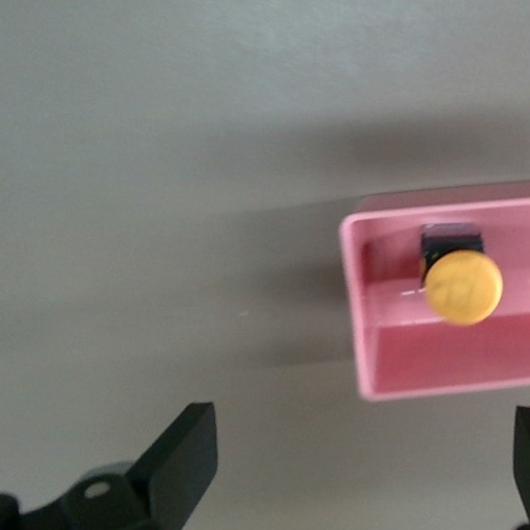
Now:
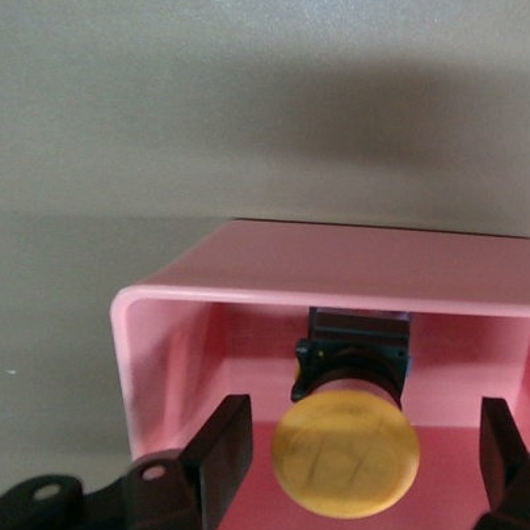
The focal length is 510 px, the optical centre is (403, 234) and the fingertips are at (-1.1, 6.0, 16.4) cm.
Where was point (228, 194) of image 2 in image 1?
[364, 182]
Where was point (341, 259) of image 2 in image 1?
[439, 198]
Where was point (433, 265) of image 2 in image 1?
[490, 193]
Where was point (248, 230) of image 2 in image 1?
[381, 197]
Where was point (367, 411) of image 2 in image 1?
[471, 258]
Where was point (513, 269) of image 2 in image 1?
out of view
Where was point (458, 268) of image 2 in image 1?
[504, 192]
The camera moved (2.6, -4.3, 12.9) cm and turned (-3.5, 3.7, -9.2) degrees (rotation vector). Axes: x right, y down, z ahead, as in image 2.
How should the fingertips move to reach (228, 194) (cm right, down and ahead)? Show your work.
In image 1: (364, 182)
Lens distortion: small
With the camera's turn undone = (364, 182) rotated by (3.5, -3.7, 9.2) degrees = (342, 142)
Parallax in x = 342 - 228 = 114 px
Pixels from centre = 342 - 403 = -61 px
Depth = (focal length · move right - pixels from centre · move ahead) / parallax = (510 · 2.6 - (-61) · 12.9) / 114 = (1326 - (-786.9)) / 114 = 2112.9 / 114 = 18.5 cm
Right of the camera = (x - centre x) · depth / focal length = (228 - 403) · 18.5 / 510 = -6.3 cm
Down from the camera = (y - centre y) · depth / focal length = (194 - 234) · 18.5 / 510 = -1.5 cm
Offset = (right, down, depth) - fingertips = (-6.3, -1.5, 18.5) - (-1.1, 6.0, 16.4) = (-5.2, -7.5, 2.1) cm
Between the fingers? no
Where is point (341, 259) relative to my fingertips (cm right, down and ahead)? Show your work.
In image 1: (439, 198)
Lens distortion: small
With the camera's turn undone = (439, 198) rotated by (3.5, -3.7, 9.2) degrees = (414, 170)
Parallax in y = 170 - 259 = -89 px
Pixels from centre = 170 - 234 = -64 px
Depth = (focal length · move down - pixels from centre · move ahead) / parallax = (510 · (-4.3) - (-64) · 12.9) / (-89) = (-2193 - (-825.6)) / (-89) = -1367.4 / (-89) = 15.4 cm
Right of the camera = (x - centre x) · depth / focal length = (341 - 403) · 15.4 / 510 = -1.9 cm
Down from the camera = (y - centre y) · depth / focal length = (259 - 234) · 15.4 / 510 = 0.8 cm
Offset = (right, down, depth) - fingertips = (-1.9, 0.8, 15.4) - (-1.1, 6.0, 16.4) = (-0.8, -5.2, -1.0) cm
Between the fingers? no
